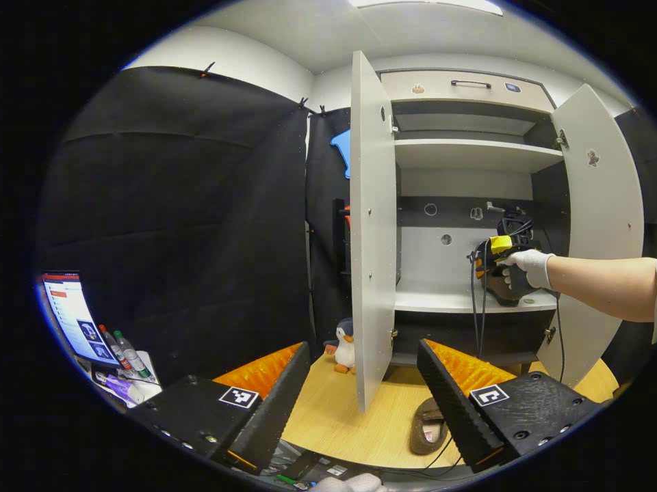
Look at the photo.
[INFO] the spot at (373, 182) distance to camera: 11 in
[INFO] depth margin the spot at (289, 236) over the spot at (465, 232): 19 in
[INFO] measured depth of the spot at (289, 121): 38 in
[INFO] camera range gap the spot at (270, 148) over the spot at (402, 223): 9 in
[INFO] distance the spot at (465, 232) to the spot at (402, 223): 8 in
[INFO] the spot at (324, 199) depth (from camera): 43 in
